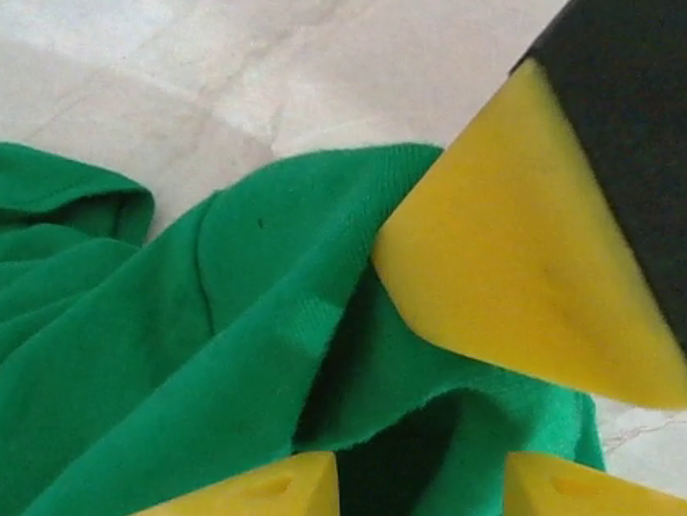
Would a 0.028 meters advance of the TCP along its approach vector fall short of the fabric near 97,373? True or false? true
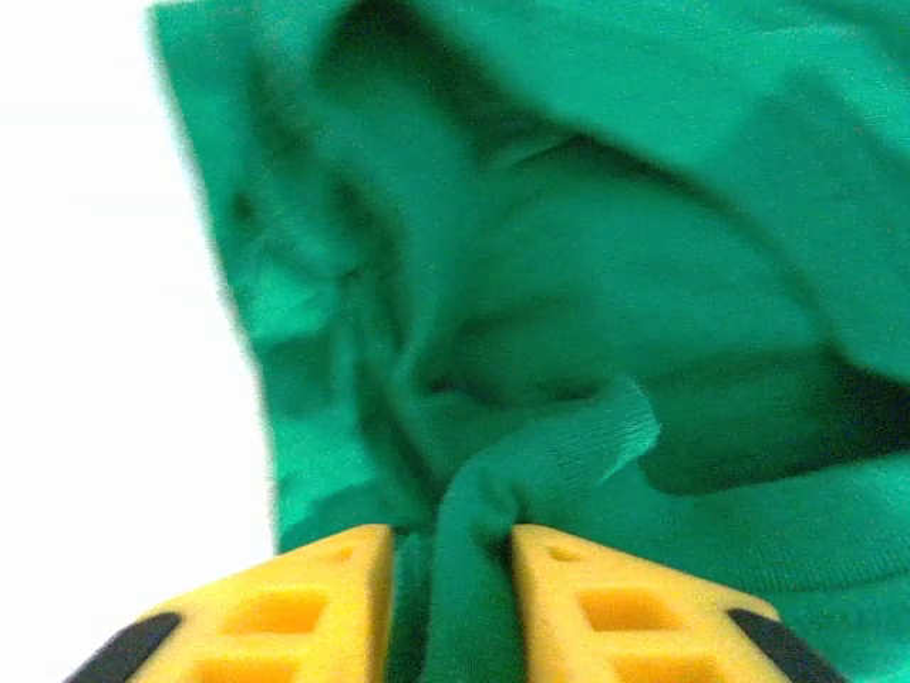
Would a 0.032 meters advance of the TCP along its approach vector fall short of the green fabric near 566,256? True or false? true
